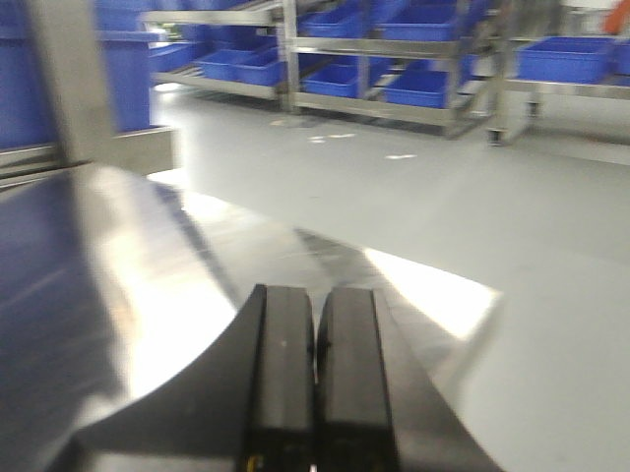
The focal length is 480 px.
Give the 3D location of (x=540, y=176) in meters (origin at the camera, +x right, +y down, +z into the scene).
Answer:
(1.101, -0.181, 2.301)

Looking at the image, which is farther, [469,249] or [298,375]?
[469,249]

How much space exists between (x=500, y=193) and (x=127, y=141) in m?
1.77

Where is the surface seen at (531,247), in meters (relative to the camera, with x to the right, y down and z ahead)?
(0.812, 0.117, 1.770)

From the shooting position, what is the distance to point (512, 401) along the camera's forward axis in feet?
3.86

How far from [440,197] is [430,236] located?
0.36 metres

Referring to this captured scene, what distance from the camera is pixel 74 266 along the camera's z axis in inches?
17.11

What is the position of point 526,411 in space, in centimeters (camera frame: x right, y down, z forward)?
(51.5, 46.1, 115.2)

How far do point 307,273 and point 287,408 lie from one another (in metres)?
0.34

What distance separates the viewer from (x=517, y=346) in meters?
1.34

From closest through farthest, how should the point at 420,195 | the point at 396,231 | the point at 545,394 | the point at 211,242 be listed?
the point at 211,242 < the point at 545,394 < the point at 396,231 < the point at 420,195

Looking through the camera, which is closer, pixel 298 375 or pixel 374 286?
pixel 298 375

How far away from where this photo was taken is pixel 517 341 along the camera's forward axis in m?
1.35

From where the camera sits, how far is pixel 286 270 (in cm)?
41.8

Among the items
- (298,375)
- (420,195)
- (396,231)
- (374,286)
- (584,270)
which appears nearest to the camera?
(298,375)

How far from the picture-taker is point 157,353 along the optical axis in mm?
324

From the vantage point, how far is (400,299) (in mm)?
375

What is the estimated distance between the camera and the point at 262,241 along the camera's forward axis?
47.1cm

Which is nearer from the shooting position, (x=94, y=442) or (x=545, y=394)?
(x=94, y=442)

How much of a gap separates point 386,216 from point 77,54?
1.54m

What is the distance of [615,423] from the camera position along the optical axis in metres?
1.11

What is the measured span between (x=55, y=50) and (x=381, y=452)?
0.73 metres

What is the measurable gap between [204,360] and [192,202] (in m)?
0.49
